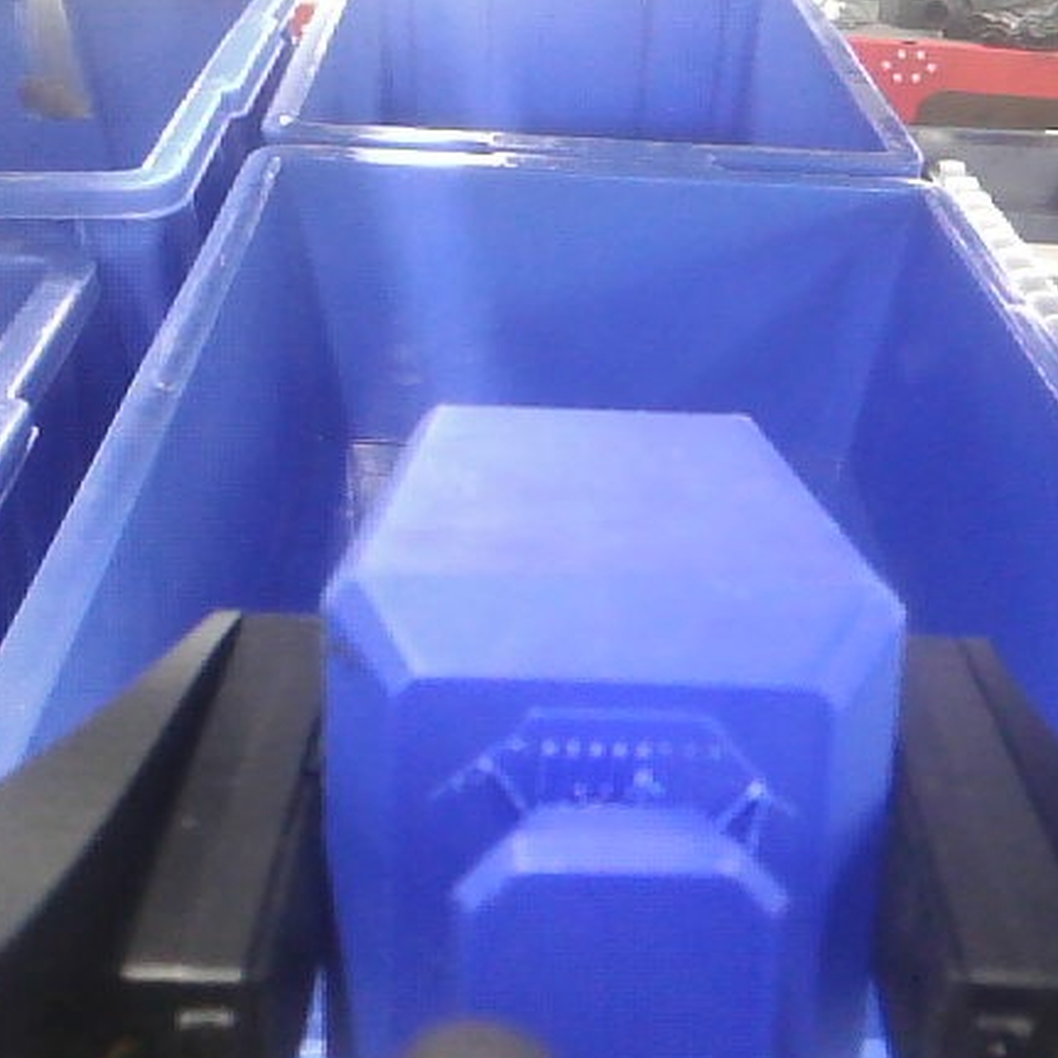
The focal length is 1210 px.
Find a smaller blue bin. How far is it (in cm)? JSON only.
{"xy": [521, 45], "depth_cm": 99.1}
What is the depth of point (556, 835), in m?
0.078
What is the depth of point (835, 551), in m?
0.093
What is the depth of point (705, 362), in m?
0.652
